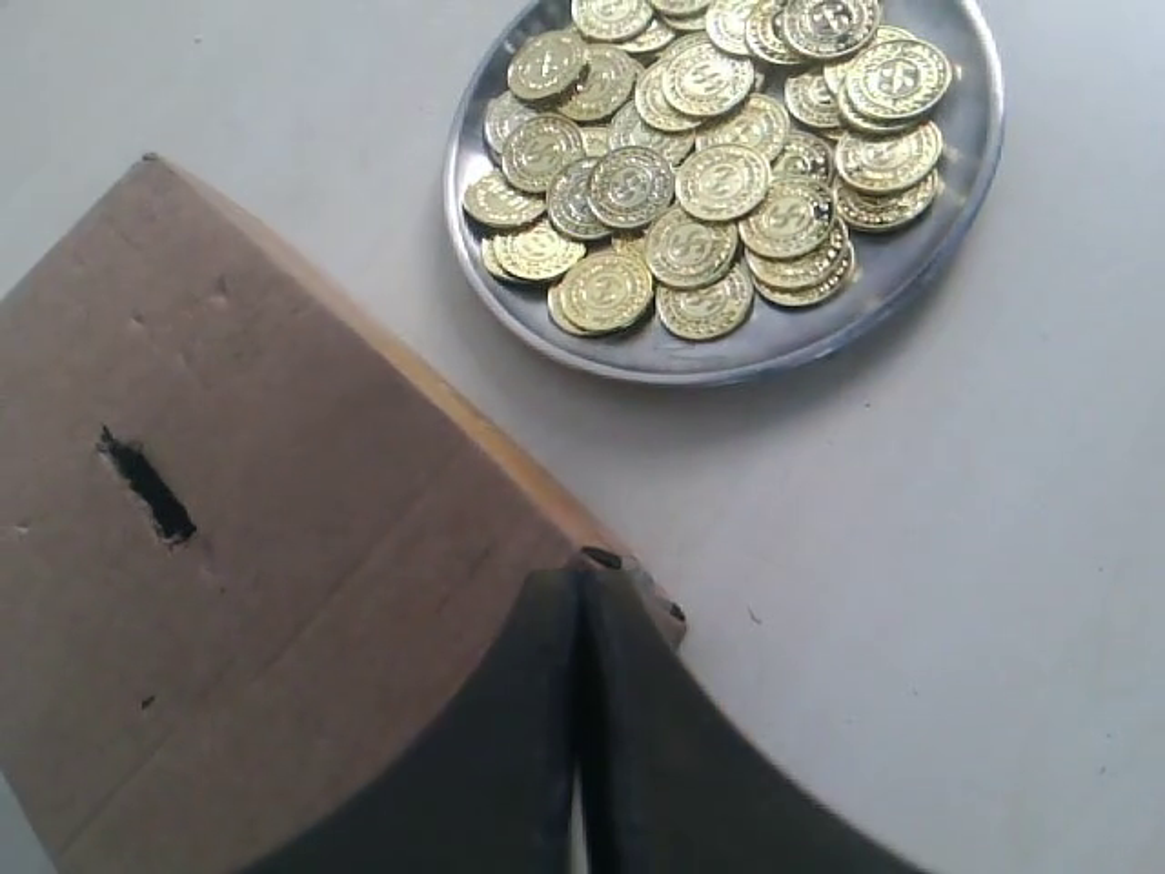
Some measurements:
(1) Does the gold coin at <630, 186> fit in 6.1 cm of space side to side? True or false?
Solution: True
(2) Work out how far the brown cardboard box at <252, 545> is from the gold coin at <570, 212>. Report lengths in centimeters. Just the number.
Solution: 18.1
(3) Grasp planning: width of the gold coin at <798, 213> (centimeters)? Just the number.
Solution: 3.3
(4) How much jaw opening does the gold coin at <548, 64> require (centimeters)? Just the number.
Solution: 3.5
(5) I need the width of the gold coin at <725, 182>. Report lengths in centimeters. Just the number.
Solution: 3.4
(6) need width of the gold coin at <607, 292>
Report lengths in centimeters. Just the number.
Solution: 3.4
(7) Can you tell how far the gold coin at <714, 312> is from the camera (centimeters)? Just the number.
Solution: 31.4
